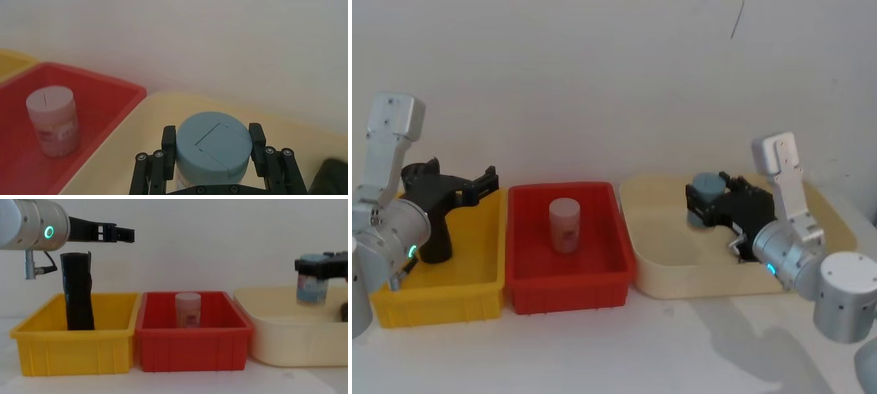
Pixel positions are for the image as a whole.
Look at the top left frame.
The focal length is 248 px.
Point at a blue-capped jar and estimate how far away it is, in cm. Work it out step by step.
Location: (214, 146)
Edges: (177, 148), (251, 148)
Apparent size = 251 - 177 = 74 px
Physical size: about 4.6 cm
Depth = focal length * physical size / apparent size = 248 * 4.6 / 74 = 15.4 cm
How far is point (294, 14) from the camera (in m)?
0.316
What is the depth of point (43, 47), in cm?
51.2
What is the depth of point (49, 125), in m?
0.304
